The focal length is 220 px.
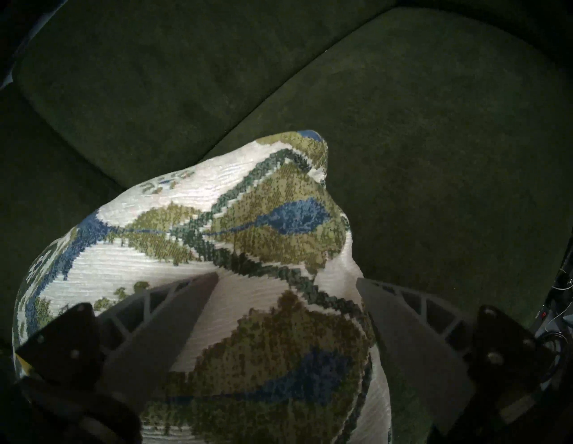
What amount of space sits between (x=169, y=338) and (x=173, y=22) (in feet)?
1.468

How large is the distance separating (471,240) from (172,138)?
47.2cm

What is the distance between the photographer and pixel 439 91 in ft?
0.921

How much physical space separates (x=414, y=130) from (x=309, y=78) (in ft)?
0.802

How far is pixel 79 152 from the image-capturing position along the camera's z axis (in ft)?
1.052

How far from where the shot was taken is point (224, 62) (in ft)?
1.155

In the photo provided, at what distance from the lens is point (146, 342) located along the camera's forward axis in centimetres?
6.5

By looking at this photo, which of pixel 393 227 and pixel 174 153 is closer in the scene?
pixel 393 227

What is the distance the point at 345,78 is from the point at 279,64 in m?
0.140

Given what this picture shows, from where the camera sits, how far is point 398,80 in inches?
12.55

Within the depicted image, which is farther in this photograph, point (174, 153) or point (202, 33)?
point (174, 153)

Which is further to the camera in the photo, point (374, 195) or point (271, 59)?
point (271, 59)

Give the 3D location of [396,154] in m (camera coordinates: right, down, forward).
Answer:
(0.141, -0.087, 0.266)

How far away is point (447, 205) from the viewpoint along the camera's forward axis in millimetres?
220

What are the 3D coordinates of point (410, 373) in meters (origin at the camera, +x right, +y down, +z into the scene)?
(0.046, 0.055, 0.070)

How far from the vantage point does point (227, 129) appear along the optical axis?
0.426 m

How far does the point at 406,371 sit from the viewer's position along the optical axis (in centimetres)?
7.3
